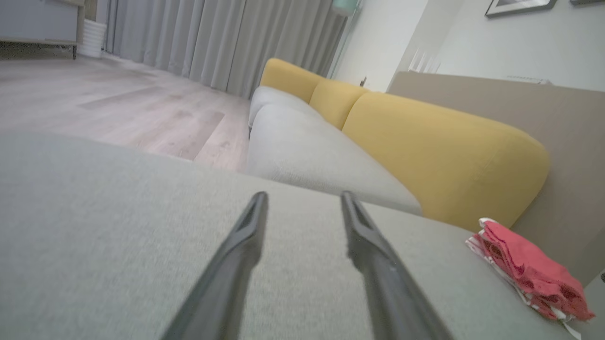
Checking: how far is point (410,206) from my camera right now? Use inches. 29 inches.
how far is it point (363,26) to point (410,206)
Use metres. 2.72 metres.
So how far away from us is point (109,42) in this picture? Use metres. 2.82 metres.
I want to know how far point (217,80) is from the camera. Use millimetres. 3272 millimetres.
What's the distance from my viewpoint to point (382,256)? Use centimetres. 8 centimetres.
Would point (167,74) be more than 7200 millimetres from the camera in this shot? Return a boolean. False
